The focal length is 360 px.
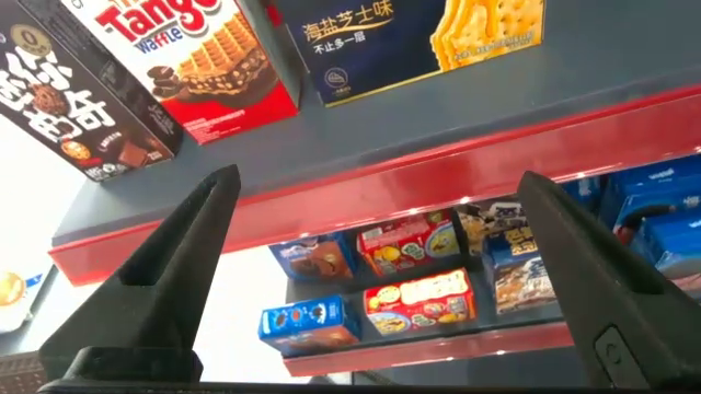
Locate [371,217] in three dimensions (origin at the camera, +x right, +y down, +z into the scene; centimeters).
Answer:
(1.4, 1.0, 24.1)

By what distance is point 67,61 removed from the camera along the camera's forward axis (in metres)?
0.223

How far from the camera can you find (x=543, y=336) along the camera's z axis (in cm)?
49.1

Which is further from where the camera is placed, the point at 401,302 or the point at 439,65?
the point at 401,302

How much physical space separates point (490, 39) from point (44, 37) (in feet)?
0.912

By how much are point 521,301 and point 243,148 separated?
1.370 ft

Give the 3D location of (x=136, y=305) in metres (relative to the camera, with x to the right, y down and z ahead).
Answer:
(-0.044, 0.021, 0.073)

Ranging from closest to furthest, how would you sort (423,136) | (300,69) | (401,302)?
(423,136) → (300,69) → (401,302)

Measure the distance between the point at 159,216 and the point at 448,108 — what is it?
0.212m

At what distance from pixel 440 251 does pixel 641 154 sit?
1.253ft

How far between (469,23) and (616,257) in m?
0.192

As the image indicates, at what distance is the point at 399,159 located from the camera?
0.217 m

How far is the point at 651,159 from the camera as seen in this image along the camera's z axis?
203mm

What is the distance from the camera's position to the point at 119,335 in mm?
67

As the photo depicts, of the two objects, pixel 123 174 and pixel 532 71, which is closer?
pixel 532 71

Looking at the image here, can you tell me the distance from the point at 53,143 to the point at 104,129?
4.0cm

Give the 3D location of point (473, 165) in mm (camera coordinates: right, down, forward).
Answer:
(73, -22, 214)

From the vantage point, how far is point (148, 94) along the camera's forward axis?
0.271m

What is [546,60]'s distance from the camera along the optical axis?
229mm

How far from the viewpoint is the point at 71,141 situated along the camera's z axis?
0.859 ft

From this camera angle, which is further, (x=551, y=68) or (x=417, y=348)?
(x=417, y=348)

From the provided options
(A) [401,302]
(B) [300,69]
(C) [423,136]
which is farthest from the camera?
(A) [401,302]

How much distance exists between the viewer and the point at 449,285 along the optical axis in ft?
1.574
